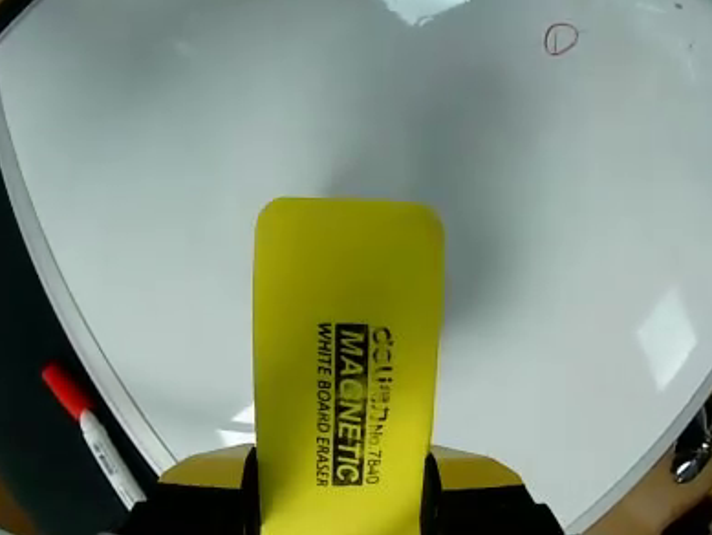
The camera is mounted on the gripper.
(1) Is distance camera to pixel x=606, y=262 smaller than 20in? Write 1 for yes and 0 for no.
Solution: 1
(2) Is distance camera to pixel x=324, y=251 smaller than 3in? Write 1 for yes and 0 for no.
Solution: 0
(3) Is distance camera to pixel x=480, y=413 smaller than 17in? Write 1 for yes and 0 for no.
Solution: 1
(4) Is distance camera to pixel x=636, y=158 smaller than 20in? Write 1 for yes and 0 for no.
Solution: 1
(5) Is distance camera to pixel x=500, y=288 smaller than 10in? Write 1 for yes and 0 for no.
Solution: 1
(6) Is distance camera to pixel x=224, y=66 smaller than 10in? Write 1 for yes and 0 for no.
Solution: 1
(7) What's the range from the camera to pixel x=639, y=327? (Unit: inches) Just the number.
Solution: 7.4
